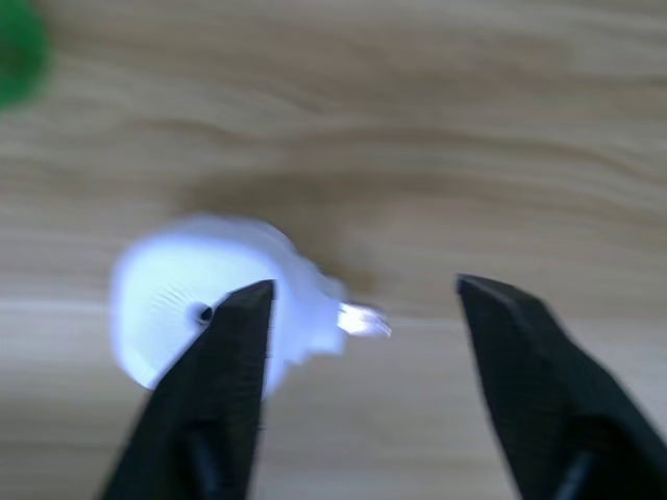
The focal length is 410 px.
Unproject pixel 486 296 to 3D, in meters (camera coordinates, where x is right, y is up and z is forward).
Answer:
(0.033, -0.010, 0.090)

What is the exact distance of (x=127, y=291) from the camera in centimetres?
12.1

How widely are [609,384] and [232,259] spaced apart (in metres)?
0.091

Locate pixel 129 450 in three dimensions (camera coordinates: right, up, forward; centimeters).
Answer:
(-3.1, -3.0, 6.0)

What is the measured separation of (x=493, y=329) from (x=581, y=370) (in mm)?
19

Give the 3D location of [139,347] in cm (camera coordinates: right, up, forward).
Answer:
(-5.8, -2.9, 12.0)

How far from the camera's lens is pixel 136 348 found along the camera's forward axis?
4.74 inches

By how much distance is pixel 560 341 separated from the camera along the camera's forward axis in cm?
7.1

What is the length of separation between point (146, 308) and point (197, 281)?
0.059ft

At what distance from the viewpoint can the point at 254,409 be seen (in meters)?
0.078

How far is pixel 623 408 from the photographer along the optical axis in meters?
0.063

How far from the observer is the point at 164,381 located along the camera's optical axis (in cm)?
6.9

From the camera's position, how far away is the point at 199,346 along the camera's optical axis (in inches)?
2.88

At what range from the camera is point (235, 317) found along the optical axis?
8.1cm

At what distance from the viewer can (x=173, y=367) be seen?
70 millimetres
